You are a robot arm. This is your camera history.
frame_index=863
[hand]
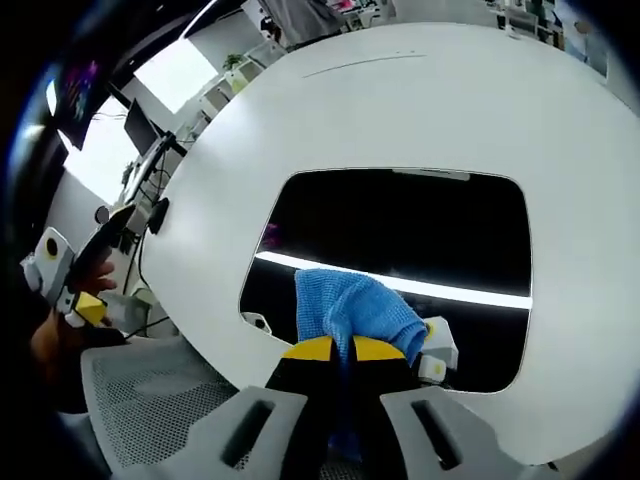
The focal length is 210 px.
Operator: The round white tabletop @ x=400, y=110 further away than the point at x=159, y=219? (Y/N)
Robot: N
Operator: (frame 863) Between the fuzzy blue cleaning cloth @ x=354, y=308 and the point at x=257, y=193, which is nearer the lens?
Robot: The fuzzy blue cleaning cloth @ x=354, y=308
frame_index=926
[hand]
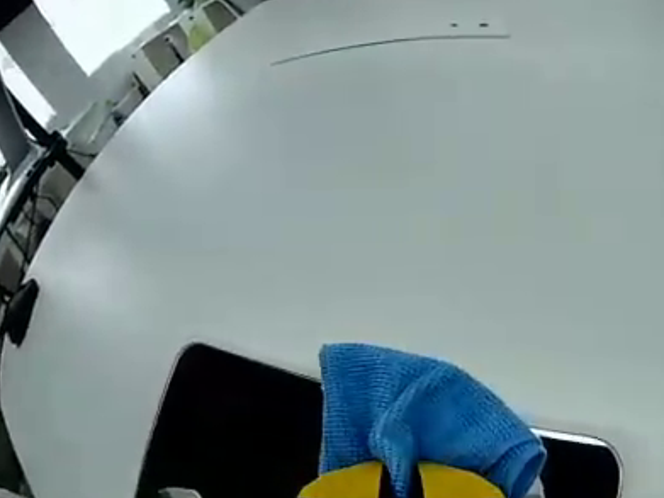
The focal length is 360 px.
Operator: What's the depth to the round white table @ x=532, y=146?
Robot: 18.7cm
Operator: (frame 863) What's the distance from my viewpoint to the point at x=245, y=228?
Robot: 22.7cm
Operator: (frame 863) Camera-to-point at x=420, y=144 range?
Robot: 17.6cm
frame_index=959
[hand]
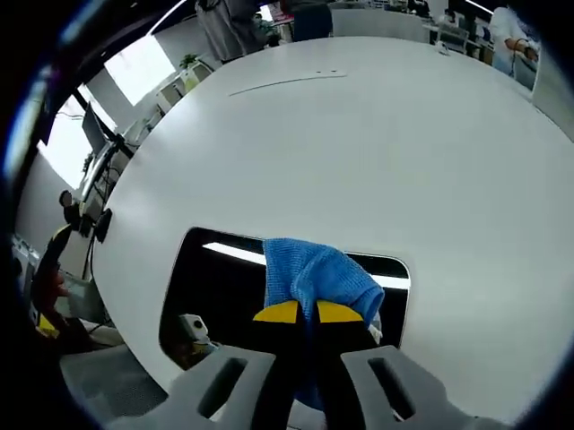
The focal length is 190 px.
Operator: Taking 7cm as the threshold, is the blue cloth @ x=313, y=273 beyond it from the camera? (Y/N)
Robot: Y
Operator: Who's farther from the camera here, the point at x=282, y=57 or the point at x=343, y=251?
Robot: The point at x=282, y=57
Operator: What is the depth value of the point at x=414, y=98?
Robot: 21.2cm
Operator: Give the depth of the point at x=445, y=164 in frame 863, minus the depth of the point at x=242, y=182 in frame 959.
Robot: -5.5cm
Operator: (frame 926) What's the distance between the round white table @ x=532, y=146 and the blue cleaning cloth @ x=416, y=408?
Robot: 17.1cm
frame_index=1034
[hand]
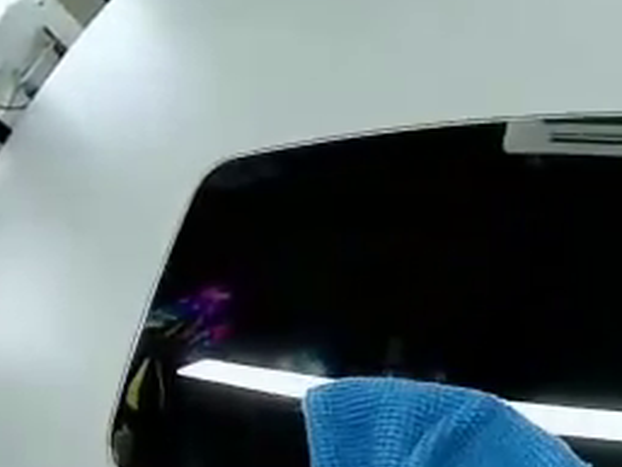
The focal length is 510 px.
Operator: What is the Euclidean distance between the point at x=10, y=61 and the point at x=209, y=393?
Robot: 494.3cm
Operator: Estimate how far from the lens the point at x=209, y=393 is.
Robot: 19.0cm
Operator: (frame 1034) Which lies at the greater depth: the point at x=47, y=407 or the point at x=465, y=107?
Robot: The point at x=47, y=407
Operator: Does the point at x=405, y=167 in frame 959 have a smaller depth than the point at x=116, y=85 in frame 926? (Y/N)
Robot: Y
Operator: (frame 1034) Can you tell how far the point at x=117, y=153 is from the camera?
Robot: 37.0cm
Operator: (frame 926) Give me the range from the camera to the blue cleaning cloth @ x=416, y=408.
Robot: 10.4cm
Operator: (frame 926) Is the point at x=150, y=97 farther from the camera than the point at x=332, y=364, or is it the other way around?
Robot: The point at x=150, y=97
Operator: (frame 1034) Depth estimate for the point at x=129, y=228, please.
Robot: 29.7cm
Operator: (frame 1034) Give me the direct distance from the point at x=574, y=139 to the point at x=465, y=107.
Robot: 5.2cm
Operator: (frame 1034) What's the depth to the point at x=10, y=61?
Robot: 392.0cm
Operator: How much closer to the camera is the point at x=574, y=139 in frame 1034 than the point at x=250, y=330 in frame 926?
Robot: 2.5cm
